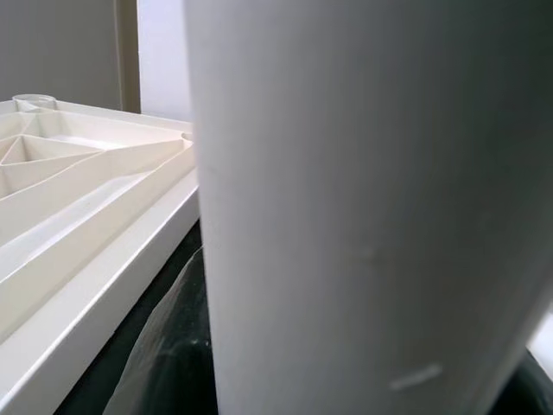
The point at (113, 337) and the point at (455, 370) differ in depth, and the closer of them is the point at (455, 370).
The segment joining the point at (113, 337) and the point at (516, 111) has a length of 20 cm.
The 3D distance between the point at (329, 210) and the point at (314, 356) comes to 3 cm.
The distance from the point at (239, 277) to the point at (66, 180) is 32 cm.
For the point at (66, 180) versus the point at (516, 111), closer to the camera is the point at (516, 111).
